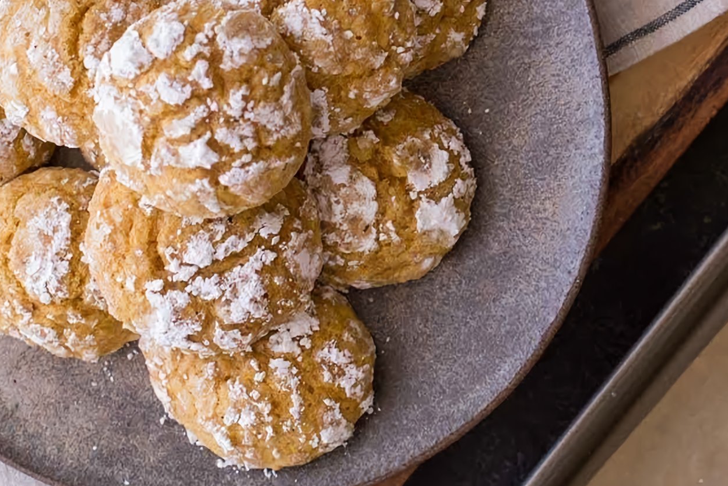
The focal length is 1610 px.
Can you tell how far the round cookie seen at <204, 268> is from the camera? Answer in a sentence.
The round cookie seen at <204, 268> sits 41.9 centimetres from the camera.

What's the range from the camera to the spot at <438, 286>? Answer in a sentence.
In camera coordinates, the spot at <438, 286> has a depth of 46.4 centimetres.

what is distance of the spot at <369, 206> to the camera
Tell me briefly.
The scene depth at the spot at <369, 206> is 43.7 centimetres.

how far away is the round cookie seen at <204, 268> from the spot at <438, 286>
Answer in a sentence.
The Euclidean distance from the spot at <438, 286> to the round cookie seen at <204, 268> measures 7.5 centimetres.

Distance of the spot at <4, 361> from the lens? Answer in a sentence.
The camera is separated from the spot at <4, 361> by 47.5 centimetres.

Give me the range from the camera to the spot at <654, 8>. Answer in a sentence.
Seen from the camera, the spot at <654, 8> lies at a depth of 47.4 centimetres.

